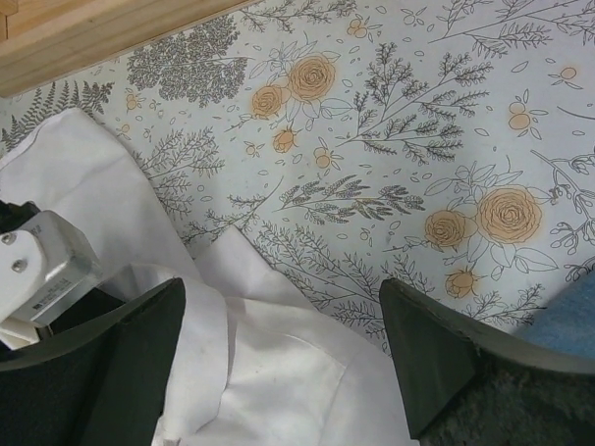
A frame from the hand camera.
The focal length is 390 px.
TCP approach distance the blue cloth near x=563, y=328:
2.2 centimetres
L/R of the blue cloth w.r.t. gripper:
right
